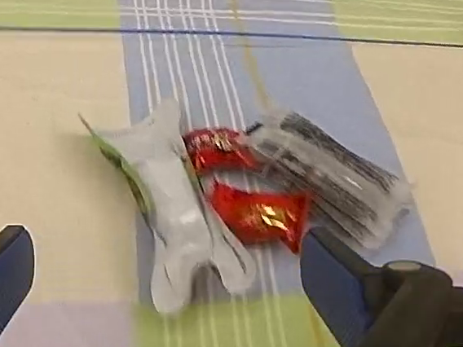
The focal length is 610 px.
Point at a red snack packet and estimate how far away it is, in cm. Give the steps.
Position in the image: (255, 215)
Endpoints: (253, 243), (260, 191)
Apparent size = √((260 − 253)² + (243 − 191)²) = 52 px
Physical size ≈ 2.4 cm
Distance = focal length × physical size / apparent size = 610 × 2.4 / 52 = 28.2 cm
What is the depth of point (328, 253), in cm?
12.0
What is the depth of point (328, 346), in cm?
24.1
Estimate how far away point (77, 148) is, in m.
0.30
